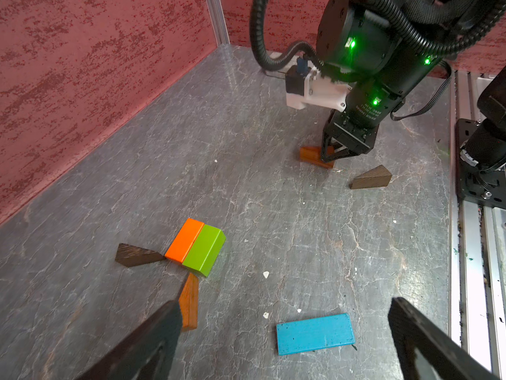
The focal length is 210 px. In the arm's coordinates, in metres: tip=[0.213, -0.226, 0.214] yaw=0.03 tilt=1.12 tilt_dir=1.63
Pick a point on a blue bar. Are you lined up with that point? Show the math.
Blue bar: pixel (305, 335)
Where the gripper would land if lowered vertically: (296, 342)
Gap right in the image: about 0.011 m
Gap up in the image: about 0.006 m
Image right, in the arm's axes = (cos(yaw), sin(yaw)) = (cos(0.03), sin(0.03)) = (1.000, 0.030)
Image up, in the arm's axes = (-sin(yaw), cos(yaw)) = (-0.030, 1.000)
Move = gap right * image right + gap up * image up = 0.011 * (1.000, 0.030) + 0.006 * (-0.030, 1.000) = (0.011, 0.006) m
Target = tip + move = (0.213, -0.226) + (0.011, 0.006) = (0.224, -0.220) m
Length of the move = sqrt(0.011^2 + 0.006^2) = 0.013 m
Lined up (within 0.02 m)? 0.013 < 0.02, so yes
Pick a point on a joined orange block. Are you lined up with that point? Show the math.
Joined orange block: pixel (181, 246)
Where the gripper would land if lowered vertically: (296, 342)
Gap right in the image: about -0.161 m
Gap up in the image: about 0.108 m
Image right, in the arm's axes = (cos(yaw), sin(yaw)) = (cos(0.03), sin(0.03)) = (1.000, 0.030)
Image up, in the arm's axes = (-sin(yaw), cos(yaw)) = (-0.030, 1.000)
Move = gap right * image right + gap up * image up = -0.161 * (1.000, 0.030) + 0.108 * (-0.030, 1.000) = (-0.164, 0.103) m
Target = tip + move = (0.213, -0.226) + (-0.164, 0.103) = (0.049, -0.123) m
Length of the move = sqrt((-0.164)^2 + 0.103^2) = 0.194 m
Lined up (within 0.02 m)? 0.194 >= 0.02, so no
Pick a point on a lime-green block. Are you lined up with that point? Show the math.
Lime-green block: pixel (200, 260)
Where the gripper would land if lowered vertically: (296, 342)
Gap right in the image: about -0.128 m
Gap up in the image: about 0.088 m
Image right, in the arm's axes = (cos(yaw), sin(yaw)) = (cos(0.03), sin(0.03)) = (1.000, 0.030)
Image up, in the arm's axes = (-sin(yaw), cos(yaw)) = (-0.030, 1.000)
Move = gap right * image right + gap up * image up = -0.128 * (1.000, 0.030) + 0.088 * (-0.030, 1.000) = (-0.131, 0.084) m
Target = tip + move = (0.213, -0.226) + (-0.131, 0.084) = (0.082, -0.142) m
Length of the move = sqrt((-0.131)^2 + 0.084^2) = 0.156 m
Lined up (within 0.02 m)? 0.156 >= 0.02, so no
